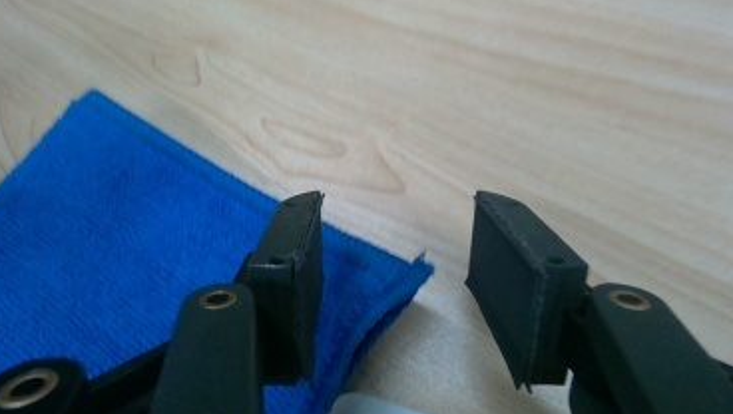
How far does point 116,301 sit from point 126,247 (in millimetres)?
17

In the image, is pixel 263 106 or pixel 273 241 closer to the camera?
pixel 273 241

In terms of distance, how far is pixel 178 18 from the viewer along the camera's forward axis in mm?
198

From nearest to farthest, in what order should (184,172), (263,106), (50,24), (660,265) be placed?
(660,265) → (184,172) → (263,106) → (50,24)

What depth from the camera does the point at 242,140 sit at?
0.159m

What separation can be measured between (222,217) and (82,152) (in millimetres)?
58

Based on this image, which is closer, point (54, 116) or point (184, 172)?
point (184, 172)

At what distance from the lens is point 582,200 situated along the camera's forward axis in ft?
0.427

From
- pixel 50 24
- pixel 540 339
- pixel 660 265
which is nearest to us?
pixel 540 339

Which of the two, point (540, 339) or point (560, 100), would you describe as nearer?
point (540, 339)

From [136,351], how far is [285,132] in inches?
3.39

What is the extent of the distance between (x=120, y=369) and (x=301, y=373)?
0.028 metres

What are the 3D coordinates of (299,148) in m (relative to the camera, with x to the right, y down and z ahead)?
(-0.024, -0.021, 0.154)

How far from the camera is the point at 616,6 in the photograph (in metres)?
0.162

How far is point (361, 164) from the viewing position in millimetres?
147

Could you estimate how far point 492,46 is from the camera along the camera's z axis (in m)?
0.162

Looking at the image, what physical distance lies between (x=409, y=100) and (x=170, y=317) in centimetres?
10.4

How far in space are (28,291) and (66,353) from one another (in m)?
0.035

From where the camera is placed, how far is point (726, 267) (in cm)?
11.6

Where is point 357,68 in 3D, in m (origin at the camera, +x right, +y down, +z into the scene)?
(-0.003, -0.054, 0.167)

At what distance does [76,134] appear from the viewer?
0.146 m

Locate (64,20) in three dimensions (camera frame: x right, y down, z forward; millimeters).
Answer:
(-151, -93, 211)

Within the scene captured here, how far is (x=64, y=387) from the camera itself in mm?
53
